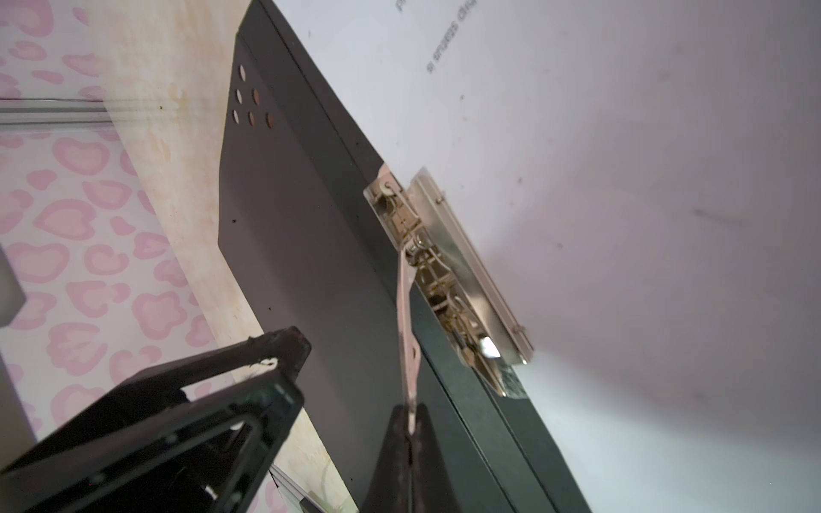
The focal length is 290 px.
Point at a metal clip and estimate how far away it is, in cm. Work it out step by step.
Position in the image: (485, 335)
Endpoints: (372, 183), (498, 393)
Size in the image = sqrt((498 - 372)^2 + (393 - 183)^2) = 245 px
True size: about 9.2 cm
Depth = focal length * true size / size in the image = 290 * 9.2 / 245 = 10.9 cm
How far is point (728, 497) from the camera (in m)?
0.072
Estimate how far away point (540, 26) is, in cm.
6.6
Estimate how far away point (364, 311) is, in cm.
15.6
